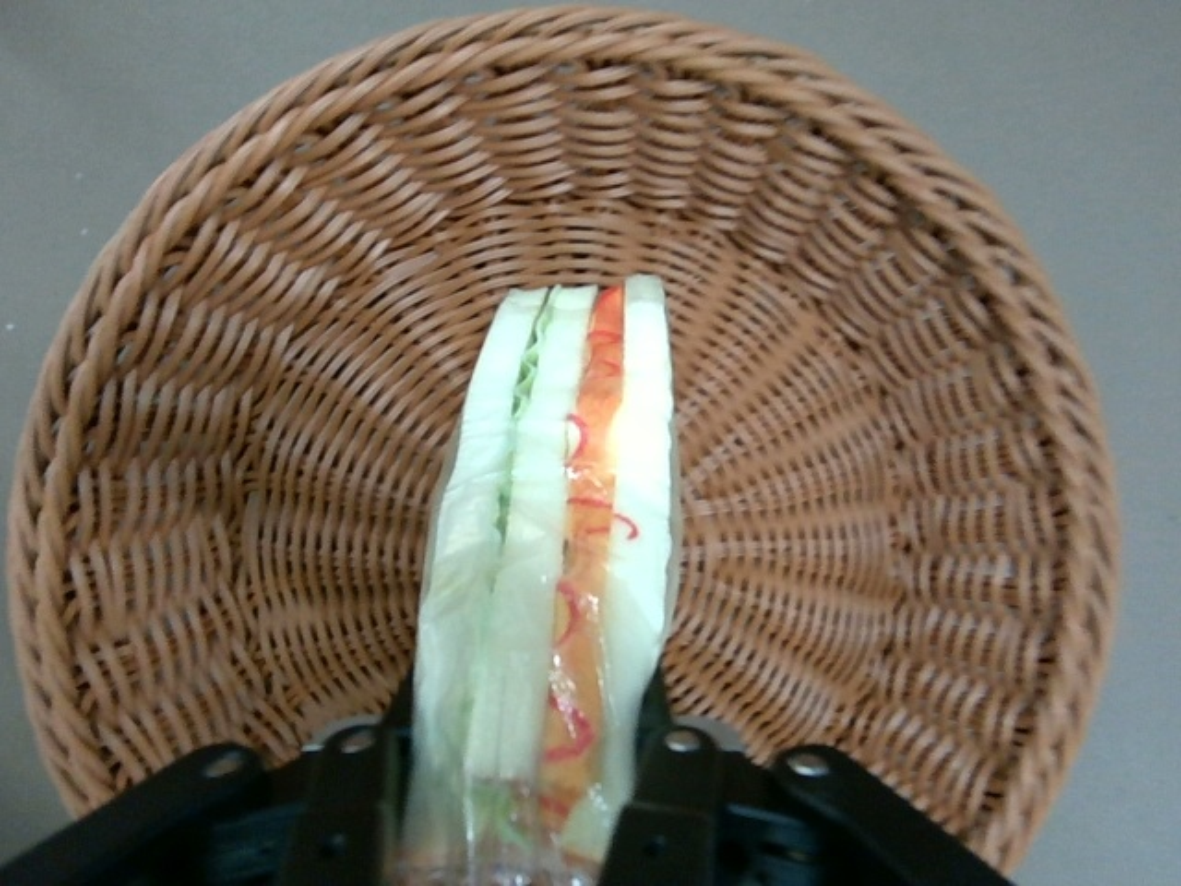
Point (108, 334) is 5.5 cm above the table.
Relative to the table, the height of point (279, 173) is 5.0 cm.
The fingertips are 8.2 cm off the table.
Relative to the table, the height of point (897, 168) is 6.0 cm.
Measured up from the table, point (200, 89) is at 0.0 cm.
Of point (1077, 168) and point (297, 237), point (1077, 168) is lower.
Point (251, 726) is 1.9 cm above the table.
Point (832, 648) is 1.6 cm above the table.
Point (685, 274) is 1.6 cm above the table.
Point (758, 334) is 1.7 cm above the table.
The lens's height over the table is 24.2 cm.
